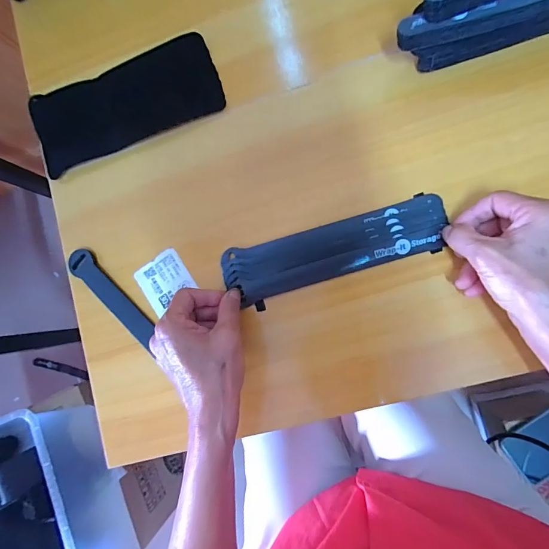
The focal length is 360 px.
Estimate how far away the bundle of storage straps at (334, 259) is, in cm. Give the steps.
Edge pixels: (225, 285), (448, 221)
Actual span ≈ 20.6 cm
Span in pixels = √((448 − 225)² + (285 − 221)²) = 232 px
Distance = focal length × actual span ÷ span in pixels = 360 × 20.6 ÷ 232 = 32.0 cm
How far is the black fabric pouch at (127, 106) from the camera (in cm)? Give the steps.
Edge pixels: (39, 140), (216, 68)
Actual span ≈ 19.0 cm
Span in pixels = √((216 − 39)² + (140 − 68)²) = 191 px
Distance = focal length × actual span ÷ span in pixels = 360 × 19.0 ÷ 191 = 35.8 cm
